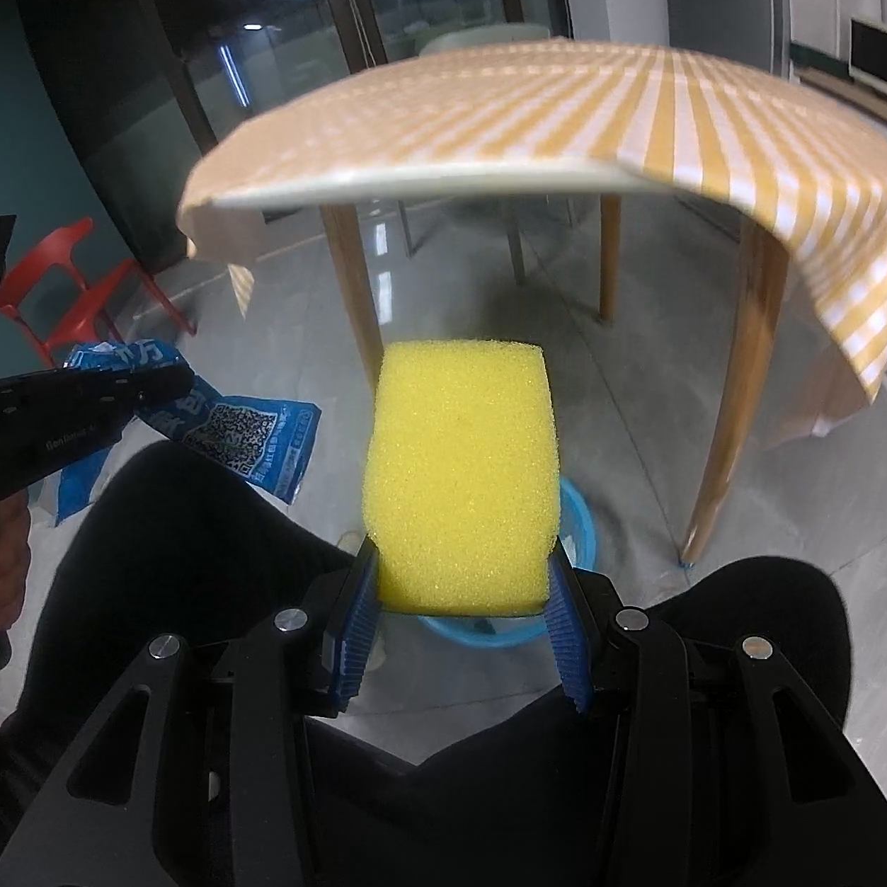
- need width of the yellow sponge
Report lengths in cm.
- Approximately 5.6 centimeters
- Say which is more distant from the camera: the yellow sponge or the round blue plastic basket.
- The round blue plastic basket
